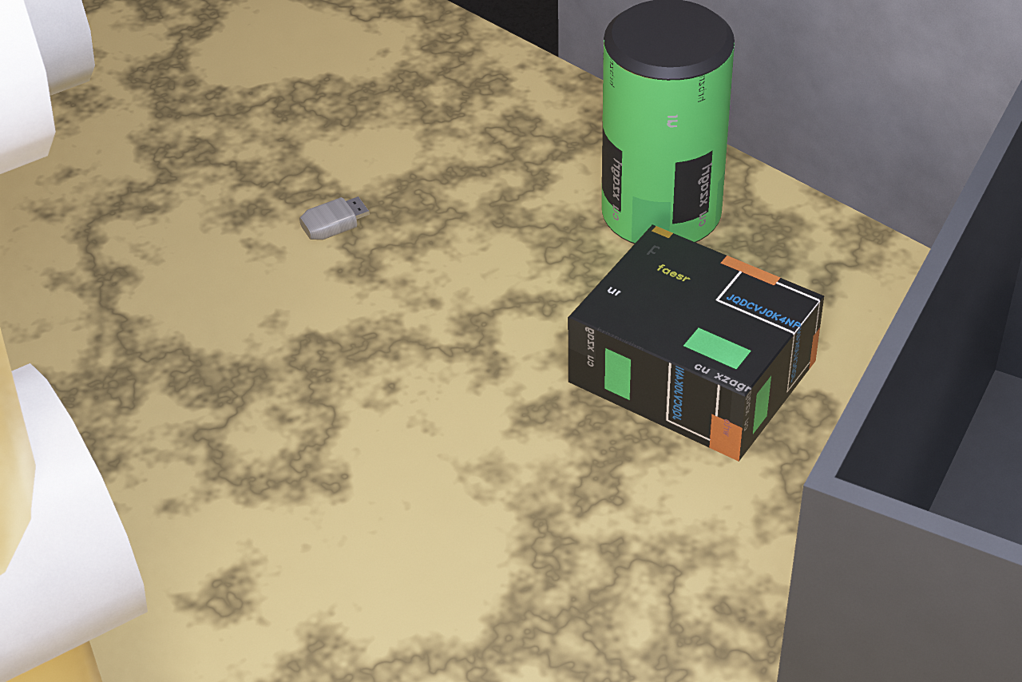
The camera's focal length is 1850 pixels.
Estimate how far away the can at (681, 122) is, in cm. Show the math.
Physical span ≈ 6.4 cm
Endpoints: (603, 121), (728, 123)
Span in the image = √((728 - 603)² + (123 - 121)²) = 125 px
Distance = focal length · physical span / span in the image = 1850 · 6.4 / 125 = 94.7 cm
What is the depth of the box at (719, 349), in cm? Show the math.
Physical span ≈ 11.1 cm
Endpoints: (592, 290), (796, 385)
Span in the image = √((796 - 592)² + (385 - 290)²) = 225 px
Distance = focal length · physical span / span in the image = 1850 · 11.1 / 225 = 91.3 cm
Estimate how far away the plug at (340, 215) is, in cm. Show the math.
Physical span ≈ 3.7 cm
Endpoints: (303, 229), (365, 206)
Span in the image = √((365 - 303)² + (229 - 206)²) = 66 px
Distance = focal length · physical span / span in the image = 1850 · 3.7 / 66 = 103.7 cm
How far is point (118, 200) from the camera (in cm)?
104.1
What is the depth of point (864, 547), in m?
0.603
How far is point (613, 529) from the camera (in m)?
0.867
